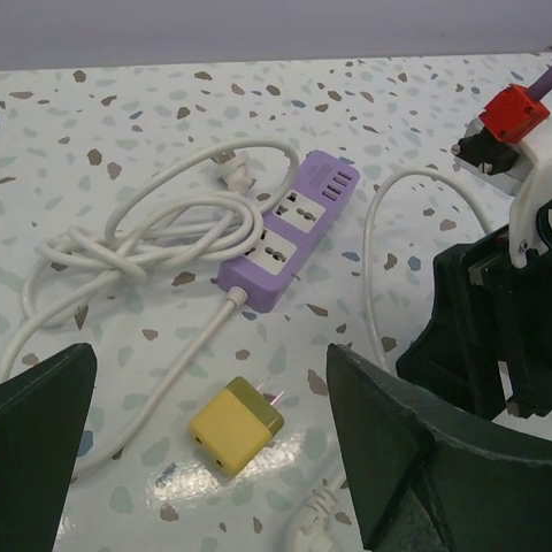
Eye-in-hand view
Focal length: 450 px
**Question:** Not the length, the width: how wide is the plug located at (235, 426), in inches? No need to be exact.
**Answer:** Approximately 2 in.

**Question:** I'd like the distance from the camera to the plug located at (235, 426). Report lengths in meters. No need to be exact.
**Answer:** Approximately 0.26 m.

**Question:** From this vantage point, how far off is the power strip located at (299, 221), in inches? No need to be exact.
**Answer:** Approximately 14 in.

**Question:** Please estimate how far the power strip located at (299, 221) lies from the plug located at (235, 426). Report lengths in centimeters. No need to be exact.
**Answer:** Approximately 17 cm.

